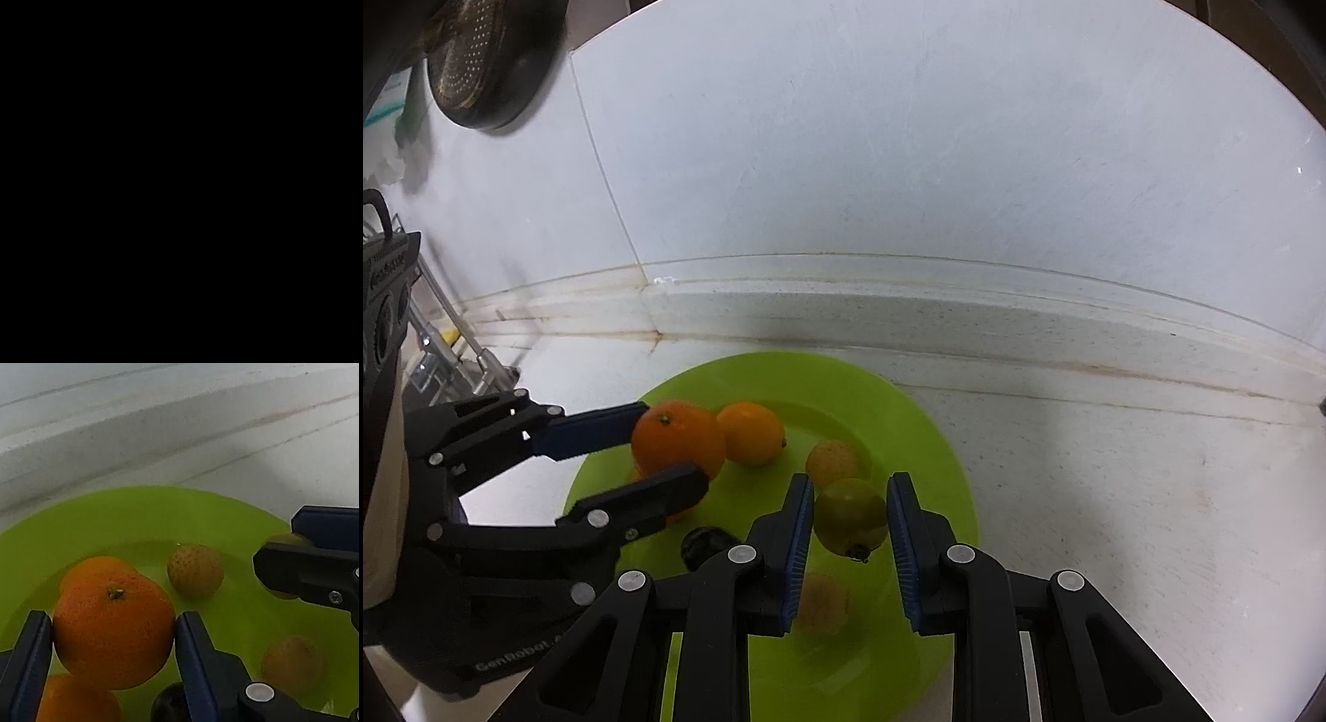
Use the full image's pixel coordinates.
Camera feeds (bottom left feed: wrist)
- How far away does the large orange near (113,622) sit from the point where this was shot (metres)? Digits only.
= 0.108
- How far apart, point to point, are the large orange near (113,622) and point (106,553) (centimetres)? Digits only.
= 8.9
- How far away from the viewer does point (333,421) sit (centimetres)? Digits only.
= 34.7
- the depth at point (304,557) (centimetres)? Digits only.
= 12.7
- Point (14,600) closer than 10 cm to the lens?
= no
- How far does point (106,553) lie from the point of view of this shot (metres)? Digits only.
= 0.193
